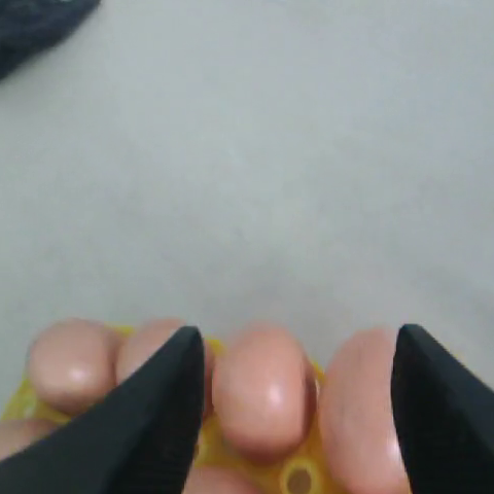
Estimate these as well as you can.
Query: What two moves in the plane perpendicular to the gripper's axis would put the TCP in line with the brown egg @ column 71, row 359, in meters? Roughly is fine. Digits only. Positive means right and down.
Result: [-0.10, 0.06]
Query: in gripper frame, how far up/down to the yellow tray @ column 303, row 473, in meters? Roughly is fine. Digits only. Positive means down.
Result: 0.08
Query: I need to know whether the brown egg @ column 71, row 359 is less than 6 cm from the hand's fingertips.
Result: nope
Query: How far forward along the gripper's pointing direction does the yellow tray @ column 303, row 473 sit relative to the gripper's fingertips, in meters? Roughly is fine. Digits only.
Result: 0.05
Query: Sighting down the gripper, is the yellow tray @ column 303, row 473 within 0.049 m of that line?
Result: nope
